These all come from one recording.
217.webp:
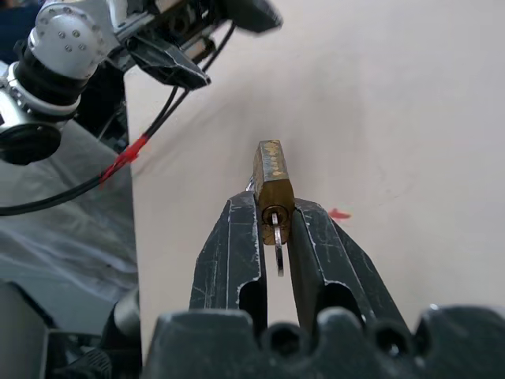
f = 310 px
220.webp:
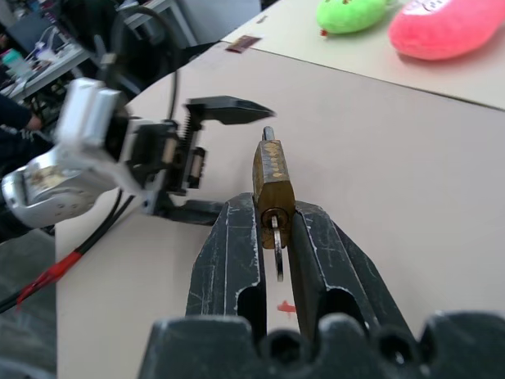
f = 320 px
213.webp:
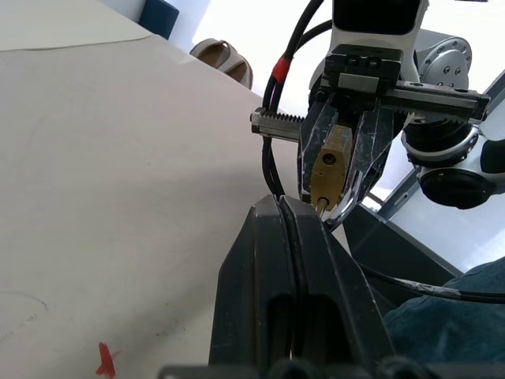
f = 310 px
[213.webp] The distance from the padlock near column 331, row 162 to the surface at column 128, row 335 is 0.122 m.
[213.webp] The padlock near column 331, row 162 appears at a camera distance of 0.128 m.
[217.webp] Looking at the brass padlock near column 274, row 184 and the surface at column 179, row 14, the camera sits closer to the brass padlock near column 274, row 184.
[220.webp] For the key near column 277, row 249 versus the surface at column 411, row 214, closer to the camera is the key near column 277, row 249.
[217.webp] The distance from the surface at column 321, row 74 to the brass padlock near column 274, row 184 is 0.266 m.
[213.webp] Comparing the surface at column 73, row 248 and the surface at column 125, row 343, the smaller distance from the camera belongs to the surface at column 125, row 343.
